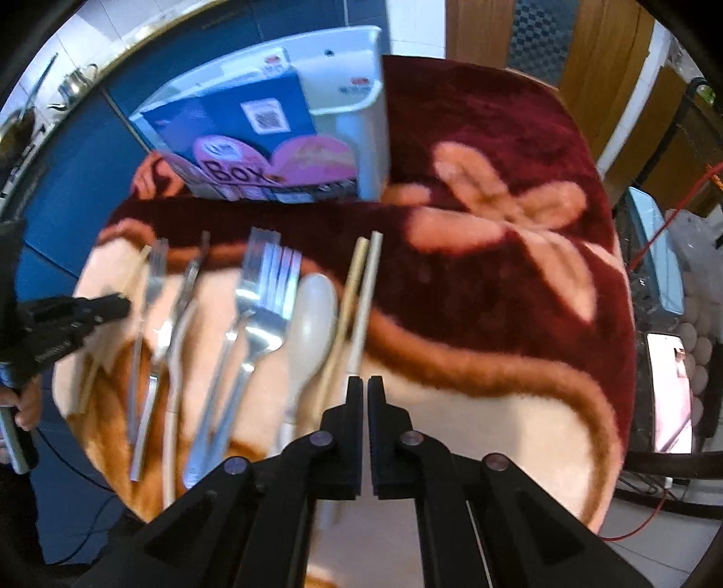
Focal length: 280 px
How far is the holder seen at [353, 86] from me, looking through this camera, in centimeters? approx. 14.2 cm
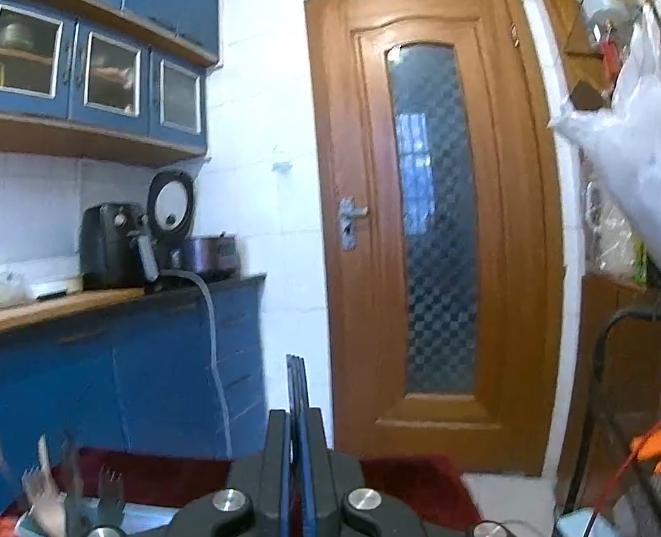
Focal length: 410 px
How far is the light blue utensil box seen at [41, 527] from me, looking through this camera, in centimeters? approx. 21.2 cm
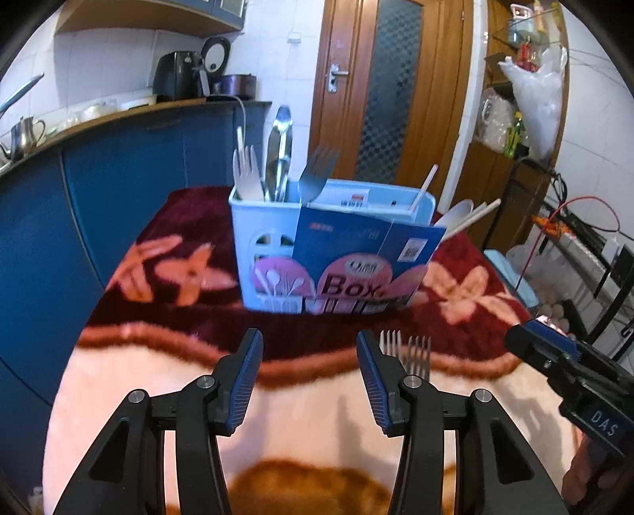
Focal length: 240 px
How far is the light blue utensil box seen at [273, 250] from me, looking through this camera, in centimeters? approx. 19.2 cm
